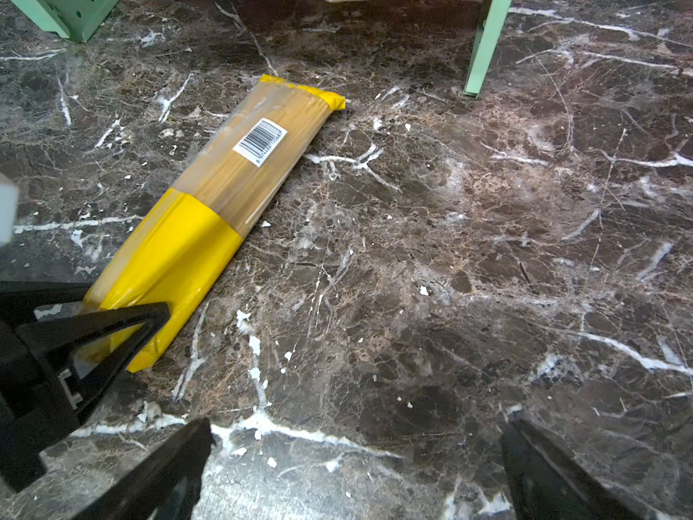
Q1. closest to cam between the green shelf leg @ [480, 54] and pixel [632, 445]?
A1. pixel [632, 445]

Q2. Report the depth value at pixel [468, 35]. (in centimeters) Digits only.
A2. 32.5

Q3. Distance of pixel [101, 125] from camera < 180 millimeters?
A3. No.

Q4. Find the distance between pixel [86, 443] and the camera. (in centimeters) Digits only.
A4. 21.8

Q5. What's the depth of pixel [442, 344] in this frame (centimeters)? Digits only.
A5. 21.3

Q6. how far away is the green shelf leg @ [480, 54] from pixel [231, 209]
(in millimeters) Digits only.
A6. 239

